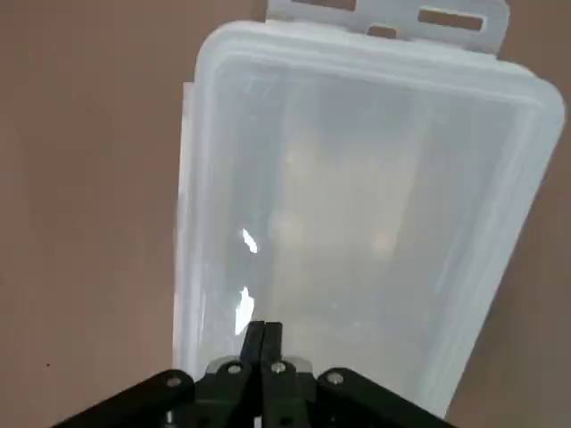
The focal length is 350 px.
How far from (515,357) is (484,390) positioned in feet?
0.150

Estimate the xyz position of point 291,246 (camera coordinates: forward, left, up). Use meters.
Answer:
(0.282, -0.004, -0.025)

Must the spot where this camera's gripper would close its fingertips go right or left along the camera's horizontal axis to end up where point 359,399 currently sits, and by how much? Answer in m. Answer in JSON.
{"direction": "right", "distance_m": 0.028}

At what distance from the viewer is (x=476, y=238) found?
0.214m

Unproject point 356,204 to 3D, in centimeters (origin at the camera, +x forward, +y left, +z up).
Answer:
(26.8, -5.4, 0.8)

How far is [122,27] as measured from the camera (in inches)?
9.62

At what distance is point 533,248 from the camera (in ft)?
0.931

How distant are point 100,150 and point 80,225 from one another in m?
0.071

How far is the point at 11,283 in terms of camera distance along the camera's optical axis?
0.323 meters

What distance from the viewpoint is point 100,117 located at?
26.6 cm

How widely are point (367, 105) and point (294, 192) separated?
0.082m

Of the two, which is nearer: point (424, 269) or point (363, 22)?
point (363, 22)

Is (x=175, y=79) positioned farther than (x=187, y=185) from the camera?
Yes

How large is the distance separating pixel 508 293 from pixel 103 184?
35.8 centimetres

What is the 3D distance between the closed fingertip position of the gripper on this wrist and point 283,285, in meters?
0.137

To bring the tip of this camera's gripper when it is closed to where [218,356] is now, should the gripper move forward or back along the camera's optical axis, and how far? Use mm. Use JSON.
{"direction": "forward", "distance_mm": 92}

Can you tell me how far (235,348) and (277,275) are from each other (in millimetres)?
67

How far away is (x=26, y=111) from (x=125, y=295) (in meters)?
0.173

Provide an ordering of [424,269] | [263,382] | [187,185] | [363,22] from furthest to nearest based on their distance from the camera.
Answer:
[424,269] → [363,22] → [187,185] → [263,382]

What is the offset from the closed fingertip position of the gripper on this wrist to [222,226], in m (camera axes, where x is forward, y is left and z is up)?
(0.086, 0.036, 0.047)

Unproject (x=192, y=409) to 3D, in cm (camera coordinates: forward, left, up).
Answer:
(8.2, 2.3, -4.7)

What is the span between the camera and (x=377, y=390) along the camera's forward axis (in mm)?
95

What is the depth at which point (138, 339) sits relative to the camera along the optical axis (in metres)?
0.336

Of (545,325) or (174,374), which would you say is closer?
(174,374)

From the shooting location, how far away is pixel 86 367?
13.84 inches

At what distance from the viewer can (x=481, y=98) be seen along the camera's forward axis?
7.20 inches

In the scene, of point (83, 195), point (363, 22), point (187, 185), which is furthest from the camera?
point (83, 195)
